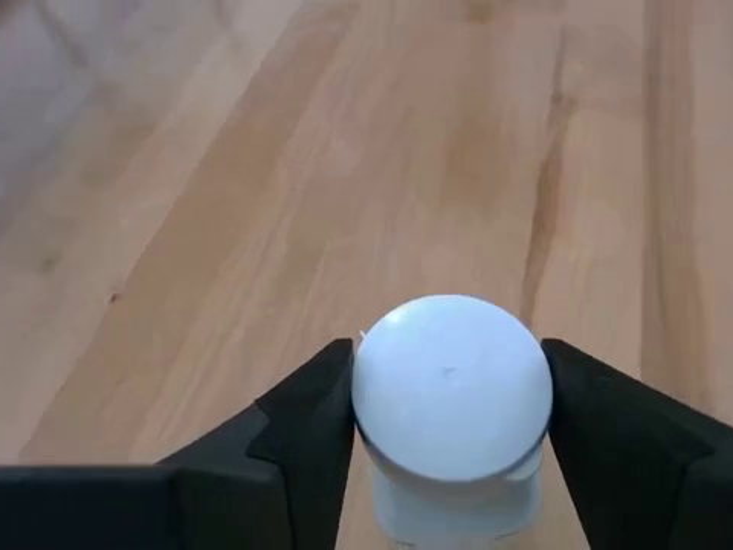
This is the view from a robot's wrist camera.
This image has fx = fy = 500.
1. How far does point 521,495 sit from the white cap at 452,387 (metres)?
~0.031 m
